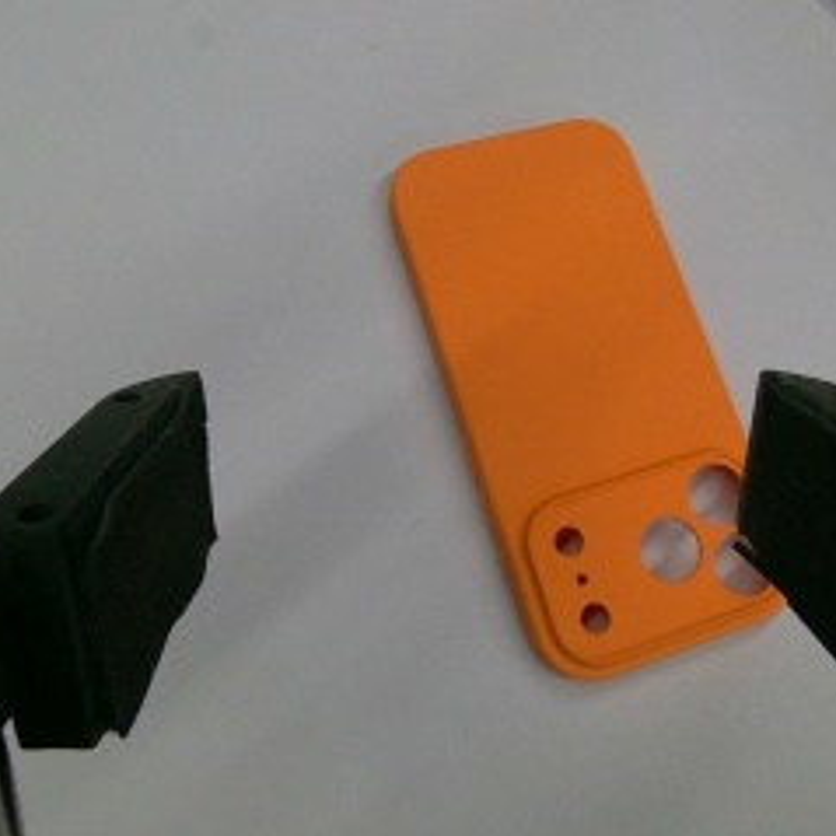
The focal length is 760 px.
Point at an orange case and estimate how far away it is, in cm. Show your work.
Position in the image: (568, 330)
Endpoints: (506, 137), (673, 653)
Size in the image = √((673 - 506)² + (653 - 137)²) = 542 px
True size ≈ 15.0 cm
Distance = focal length · true size / size in the image = 760 · 15.0 / 542 = 21.0 cm
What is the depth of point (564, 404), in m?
0.205
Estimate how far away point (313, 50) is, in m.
0.234
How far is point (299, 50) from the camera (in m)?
0.234
